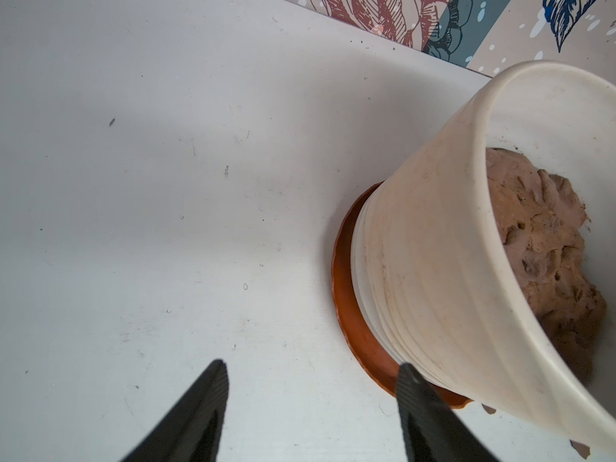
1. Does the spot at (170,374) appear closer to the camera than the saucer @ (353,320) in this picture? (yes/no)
yes
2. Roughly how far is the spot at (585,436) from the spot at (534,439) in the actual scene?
9.9 inches
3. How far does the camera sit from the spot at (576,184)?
8.4 inches
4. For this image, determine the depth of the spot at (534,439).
10.8 inches
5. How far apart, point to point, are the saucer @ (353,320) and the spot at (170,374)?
6.2 inches
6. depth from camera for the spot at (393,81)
14.1 inches
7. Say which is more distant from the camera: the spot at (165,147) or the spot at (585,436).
the spot at (165,147)
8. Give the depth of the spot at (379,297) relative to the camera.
7.4 inches
